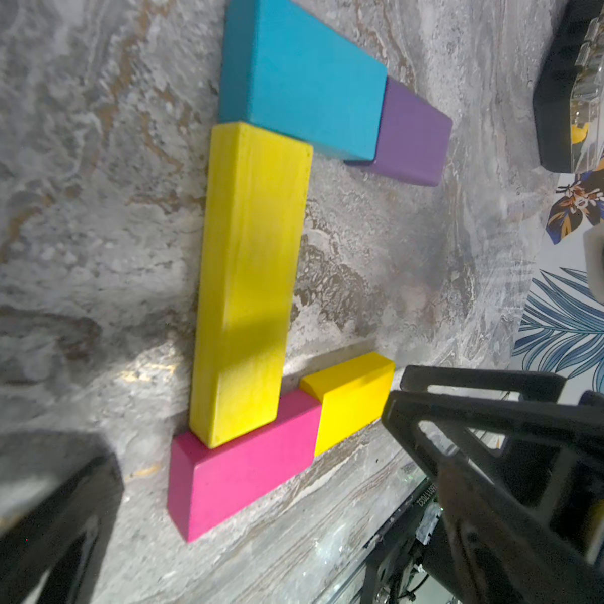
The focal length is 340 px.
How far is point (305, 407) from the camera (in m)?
0.135
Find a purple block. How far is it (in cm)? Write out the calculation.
Position in the image: (411, 133)
Edges: (391, 177), (426, 102)
Apparent size = √((426 - 391)² + (177 - 102)²) = 83 px
Real size ≈ 3.2 cm
Distance from the camera = focal length · real size / apparent size = 340 · 3.2 / 83 = 13.1 cm
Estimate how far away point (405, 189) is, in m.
0.173
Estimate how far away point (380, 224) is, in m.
0.165
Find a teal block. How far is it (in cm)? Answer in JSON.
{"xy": [299, 72], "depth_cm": 9.2}
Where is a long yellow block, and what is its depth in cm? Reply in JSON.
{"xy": [246, 283], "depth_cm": 9.7}
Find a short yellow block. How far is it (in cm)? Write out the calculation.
Position in the image: (352, 403)
Edges: (338, 364), (362, 429)
Apparent size = √((362 - 338)² + (429 - 364)²) = 69 px
Real size ≈ 3.5 cm
Distance from the camera = focal length · real size / apparent size = 340 · 3.5 / 69 = 17.2 cm
